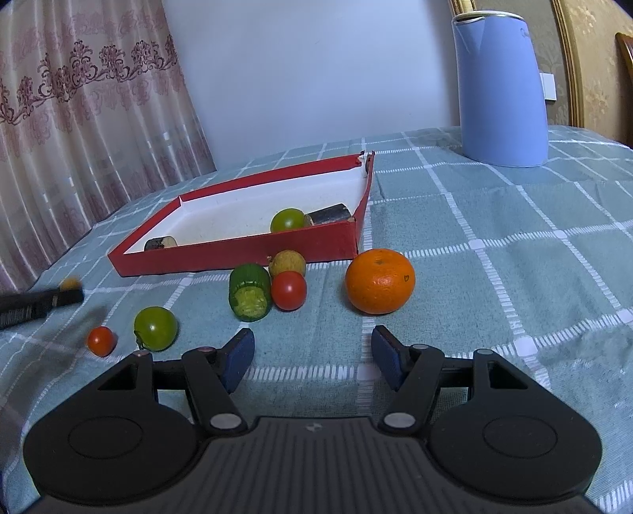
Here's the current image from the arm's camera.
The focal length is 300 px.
breadth of the orange at pixel <381, 277>:
4cm
depth at the orange at pixel <381, 277>:
17cm
the red tomato at pixel <289, 288> vs the red box farther:
the red box
